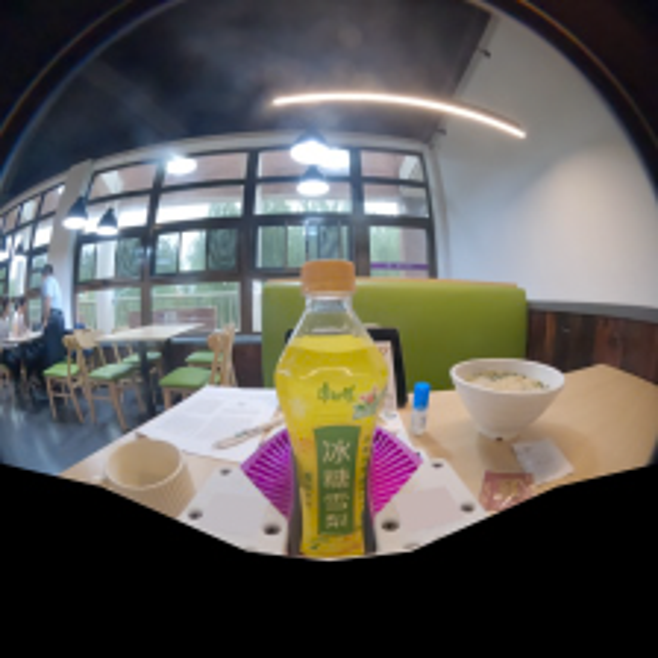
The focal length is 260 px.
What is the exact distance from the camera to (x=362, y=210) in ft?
9.383

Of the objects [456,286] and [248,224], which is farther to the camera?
[248,224]

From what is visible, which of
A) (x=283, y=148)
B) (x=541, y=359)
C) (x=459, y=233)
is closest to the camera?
(x=541, y=359)

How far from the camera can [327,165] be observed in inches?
109.16

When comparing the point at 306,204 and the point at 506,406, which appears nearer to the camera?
the point at 506,406

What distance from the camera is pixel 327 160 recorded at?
2758 mm

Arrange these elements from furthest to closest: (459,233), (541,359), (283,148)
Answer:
(283,148) → (459,233) → (541,359)

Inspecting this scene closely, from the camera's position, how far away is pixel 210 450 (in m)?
0.278

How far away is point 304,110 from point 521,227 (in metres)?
2.574

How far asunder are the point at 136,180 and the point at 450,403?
14.102ft

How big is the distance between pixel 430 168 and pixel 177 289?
3.567 meters

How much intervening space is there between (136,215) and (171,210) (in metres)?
0.608

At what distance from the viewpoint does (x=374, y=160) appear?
109.30 inches

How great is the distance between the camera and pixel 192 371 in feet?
5.997

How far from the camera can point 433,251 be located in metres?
2.932

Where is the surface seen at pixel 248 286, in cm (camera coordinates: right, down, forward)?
(-97.4, -48.6, 290.6)

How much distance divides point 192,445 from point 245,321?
2796mm

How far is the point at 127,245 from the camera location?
253.9cm

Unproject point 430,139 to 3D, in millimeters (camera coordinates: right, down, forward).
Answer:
(1310, -2470, 2482)

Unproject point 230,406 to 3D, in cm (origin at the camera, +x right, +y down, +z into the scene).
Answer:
(-18.6, 14.7, 43.6)

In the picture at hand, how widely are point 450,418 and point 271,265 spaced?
2837mm

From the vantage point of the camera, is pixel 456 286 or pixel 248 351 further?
pixel 248 351

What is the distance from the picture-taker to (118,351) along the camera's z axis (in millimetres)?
2296
